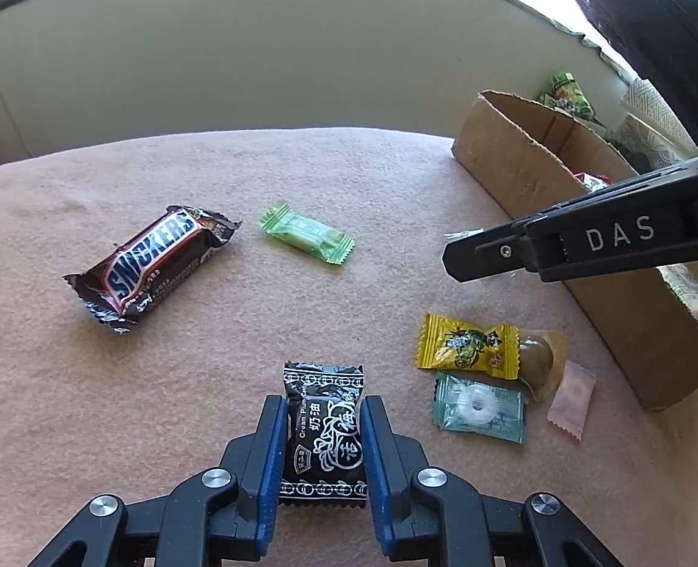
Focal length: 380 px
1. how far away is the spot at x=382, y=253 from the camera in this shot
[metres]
0.199 m
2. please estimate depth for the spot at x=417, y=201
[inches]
9.3 in
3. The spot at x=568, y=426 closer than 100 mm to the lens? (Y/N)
N
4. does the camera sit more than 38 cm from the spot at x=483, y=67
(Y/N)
Y
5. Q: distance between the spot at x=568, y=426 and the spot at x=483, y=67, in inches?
30.6 in
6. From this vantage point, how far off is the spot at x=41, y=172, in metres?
0.184 m
